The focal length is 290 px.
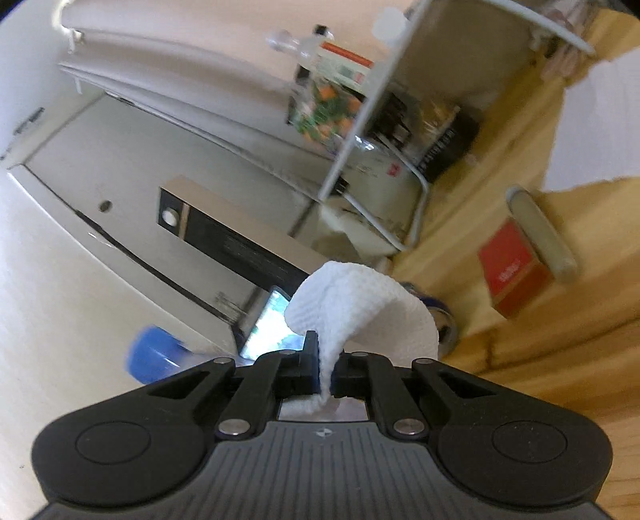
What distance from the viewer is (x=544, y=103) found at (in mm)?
264

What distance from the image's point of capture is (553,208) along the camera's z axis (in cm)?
20.0

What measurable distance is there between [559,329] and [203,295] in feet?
2.261

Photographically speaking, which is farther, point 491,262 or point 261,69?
point 261,69

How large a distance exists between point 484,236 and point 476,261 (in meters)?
0.036

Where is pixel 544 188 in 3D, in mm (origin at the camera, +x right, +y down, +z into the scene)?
(218, -81, 222)

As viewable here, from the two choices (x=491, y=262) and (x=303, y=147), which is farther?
(x=303, y=147)

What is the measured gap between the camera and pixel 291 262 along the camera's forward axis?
1.921ft

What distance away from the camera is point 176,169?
0.786 meters

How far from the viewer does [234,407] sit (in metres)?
0.062

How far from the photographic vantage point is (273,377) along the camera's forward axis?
0.079 m

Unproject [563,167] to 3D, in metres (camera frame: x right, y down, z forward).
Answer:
(0.229, -0.099, 0.198)

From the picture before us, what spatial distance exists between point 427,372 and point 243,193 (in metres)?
0.824

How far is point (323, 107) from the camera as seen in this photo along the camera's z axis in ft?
1.355

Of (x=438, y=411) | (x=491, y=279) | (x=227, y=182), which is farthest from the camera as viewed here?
(x=227, y=182)

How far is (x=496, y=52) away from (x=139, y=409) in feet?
2.152

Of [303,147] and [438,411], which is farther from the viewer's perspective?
[303,147]

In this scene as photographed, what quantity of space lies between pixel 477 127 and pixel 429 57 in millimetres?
168

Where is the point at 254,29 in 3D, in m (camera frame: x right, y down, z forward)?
(-0.158, -0.568, 0.512)

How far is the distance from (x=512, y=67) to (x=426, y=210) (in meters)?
0.367

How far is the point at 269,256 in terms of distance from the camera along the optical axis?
58.9 cm

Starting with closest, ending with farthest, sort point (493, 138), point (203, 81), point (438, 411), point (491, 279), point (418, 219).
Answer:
1. point (438, 411)
2. point (491, 279)
3. point (493, 138)
4. point (418, 219)
5. point (203, 81)

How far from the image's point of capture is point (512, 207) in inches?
9.08
